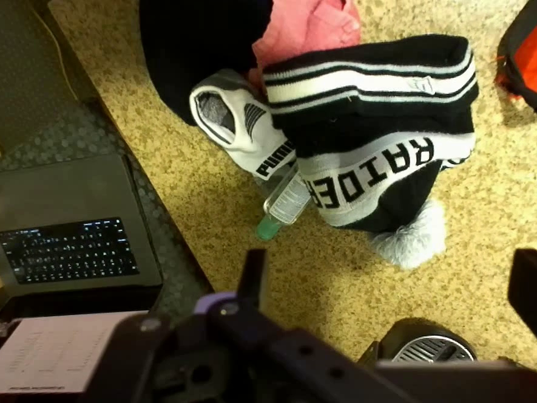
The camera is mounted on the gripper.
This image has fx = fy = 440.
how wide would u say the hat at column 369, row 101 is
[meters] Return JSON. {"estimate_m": 0.169}
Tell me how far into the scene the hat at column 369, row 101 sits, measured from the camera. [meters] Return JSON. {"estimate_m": 0.382}
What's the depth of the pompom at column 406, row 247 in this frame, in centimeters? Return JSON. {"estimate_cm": 42.5}
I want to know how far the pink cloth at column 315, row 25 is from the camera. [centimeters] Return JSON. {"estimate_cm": 40.5}
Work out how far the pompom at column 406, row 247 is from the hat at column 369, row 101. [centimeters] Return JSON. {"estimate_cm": 14.1}
